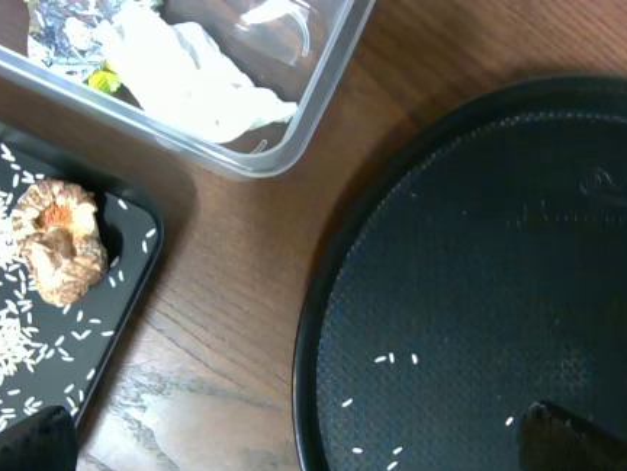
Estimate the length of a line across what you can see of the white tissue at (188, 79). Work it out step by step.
Actual size ≈ 5.1 cm
Endpoints: (156, 118), (216, 45)
Apparent size = √((216 − 156)² + (118 − 45)²) = 94 px
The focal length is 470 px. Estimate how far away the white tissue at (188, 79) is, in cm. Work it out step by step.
Depth = focal length × actual size ÷ apparent size = 470 × 5.1 ÷ 94 = 25.5 cm
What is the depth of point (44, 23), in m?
0.245
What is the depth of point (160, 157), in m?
0.267
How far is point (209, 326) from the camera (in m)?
0.270
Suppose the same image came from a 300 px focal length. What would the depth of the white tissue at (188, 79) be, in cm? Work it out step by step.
Depth = focal length × actual size ÷ apparent size = 300 × 5.1 ÷ 94 = 16.3 cm
